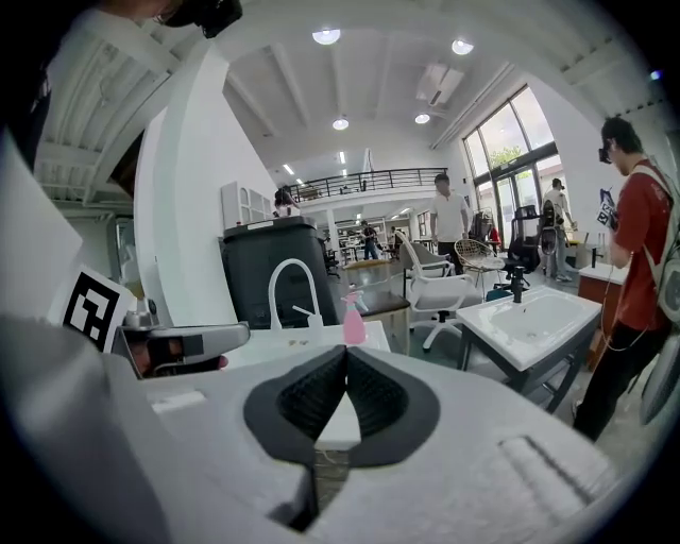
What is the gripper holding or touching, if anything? Nothing that can be seen
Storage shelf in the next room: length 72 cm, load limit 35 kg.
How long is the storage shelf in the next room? The storage shelf is 72 cm long.
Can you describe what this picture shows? A fisheye view over a gripper shows a bright, high-ceilinged workspace with sinks, a pink spray bottle, office chairs and several people, including one in a red shirt wearing a headset.
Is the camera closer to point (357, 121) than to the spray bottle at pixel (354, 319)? no
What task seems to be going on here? Possibly handling items around a sink
